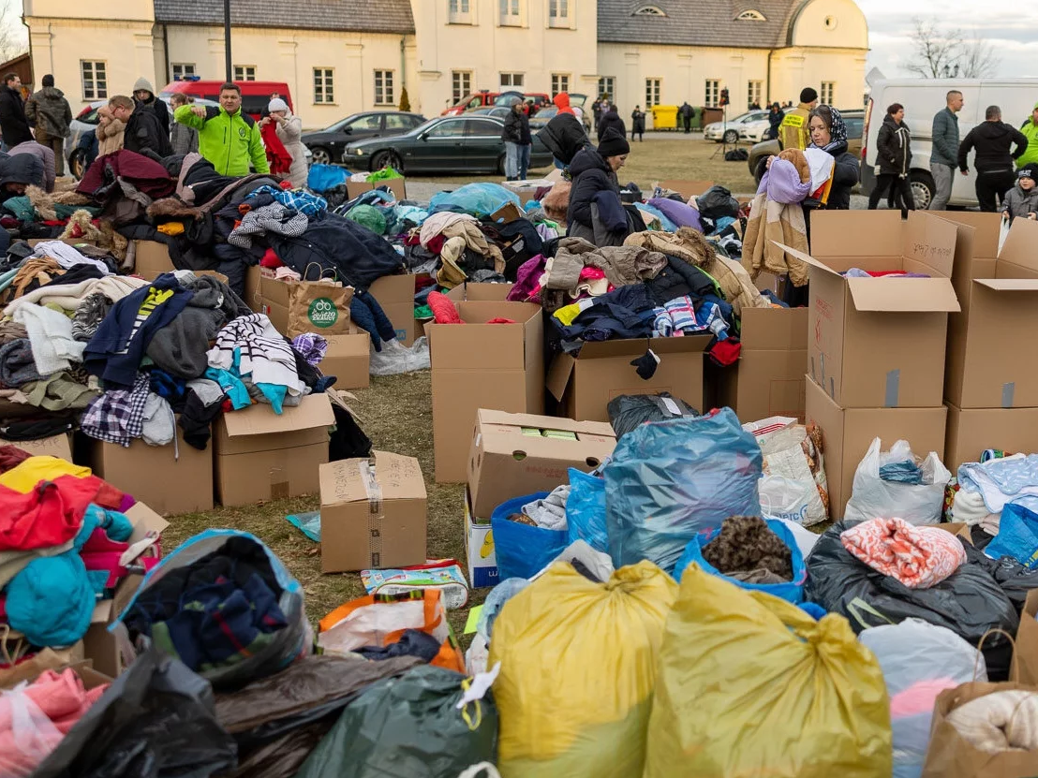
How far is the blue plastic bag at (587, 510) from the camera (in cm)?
369.9
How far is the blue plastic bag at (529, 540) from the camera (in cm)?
363.7
